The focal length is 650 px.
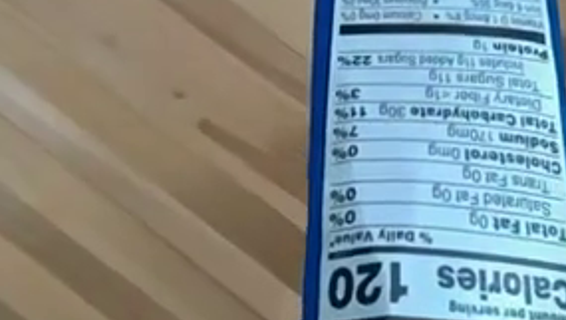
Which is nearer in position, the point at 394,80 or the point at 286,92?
the point at 394,80

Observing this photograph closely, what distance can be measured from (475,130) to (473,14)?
0.02 meters

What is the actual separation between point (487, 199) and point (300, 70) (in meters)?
0.28

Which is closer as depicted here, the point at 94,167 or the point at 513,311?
the point at 513,311

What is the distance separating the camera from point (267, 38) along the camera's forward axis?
35.8 centimetres

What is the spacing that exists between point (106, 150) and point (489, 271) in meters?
0.32

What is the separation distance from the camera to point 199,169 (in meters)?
0.36

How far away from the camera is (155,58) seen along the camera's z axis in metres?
0.37

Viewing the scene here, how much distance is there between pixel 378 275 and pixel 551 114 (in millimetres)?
36

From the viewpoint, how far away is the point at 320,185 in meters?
0.09

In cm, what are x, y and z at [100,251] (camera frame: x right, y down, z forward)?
(-5.0, 2.6, 18.7)

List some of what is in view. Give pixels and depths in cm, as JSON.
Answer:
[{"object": "blue box", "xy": [439, 255], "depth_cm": 7.8}]

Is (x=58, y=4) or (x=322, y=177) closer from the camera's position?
(x=322, y=177)

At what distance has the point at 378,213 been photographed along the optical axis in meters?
0.08

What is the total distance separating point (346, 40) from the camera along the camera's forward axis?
9.9 centimetres

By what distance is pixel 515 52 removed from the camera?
9.5 cm

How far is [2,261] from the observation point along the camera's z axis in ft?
0.63

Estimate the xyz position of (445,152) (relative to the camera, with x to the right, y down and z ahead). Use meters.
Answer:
(0.022, -0.001, 0.086)
